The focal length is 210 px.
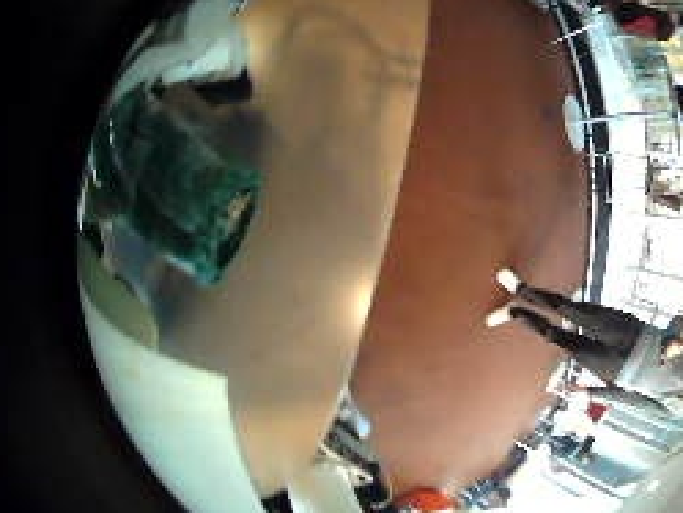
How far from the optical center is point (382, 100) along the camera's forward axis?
8.0cm

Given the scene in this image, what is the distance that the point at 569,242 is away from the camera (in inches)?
43.54

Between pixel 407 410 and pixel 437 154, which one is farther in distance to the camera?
pixel 407 410

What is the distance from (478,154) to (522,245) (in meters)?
0.74

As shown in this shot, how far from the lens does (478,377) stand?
1.25 m

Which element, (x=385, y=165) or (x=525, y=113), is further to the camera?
(x=525, y=113)

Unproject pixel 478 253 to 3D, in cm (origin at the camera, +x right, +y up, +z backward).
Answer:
(75.9, 0.6, -98.8)

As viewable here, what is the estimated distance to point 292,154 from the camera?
84 millimetres

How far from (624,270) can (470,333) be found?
2.26m

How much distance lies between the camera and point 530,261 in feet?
3.50

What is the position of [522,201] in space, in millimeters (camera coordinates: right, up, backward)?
(1136, 367, -943)

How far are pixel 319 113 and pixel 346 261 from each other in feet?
0.21

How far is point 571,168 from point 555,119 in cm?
53.1

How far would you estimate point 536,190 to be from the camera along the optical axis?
937 mm

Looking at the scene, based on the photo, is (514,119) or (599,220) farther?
(599,220)

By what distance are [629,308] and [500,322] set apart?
212.2 cm

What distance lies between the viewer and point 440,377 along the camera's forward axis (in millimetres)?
1166

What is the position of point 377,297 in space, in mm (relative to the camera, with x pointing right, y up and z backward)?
(158, -194, -976)

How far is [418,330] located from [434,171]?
33.26 inches

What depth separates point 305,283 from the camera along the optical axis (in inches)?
3.85

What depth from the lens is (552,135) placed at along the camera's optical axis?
0.84 metres
